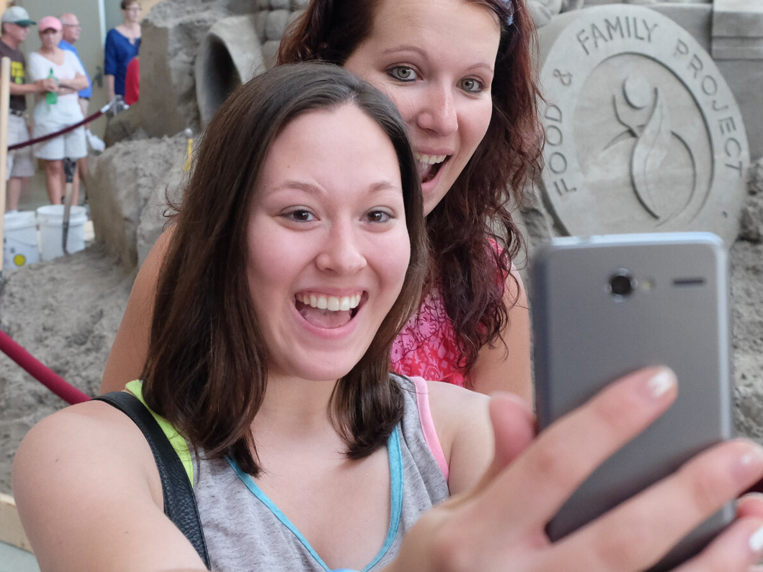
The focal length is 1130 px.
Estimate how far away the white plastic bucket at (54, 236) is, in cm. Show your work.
Edge pixels: (50, 204), (50, 259)
Real size ≈ 31.8 cm
Apparent size = 259 − 204 = 55 px
Distance from the camera = focal length × real size / apparent size = 1130 × 31.8 / 55 = 653.3 cm
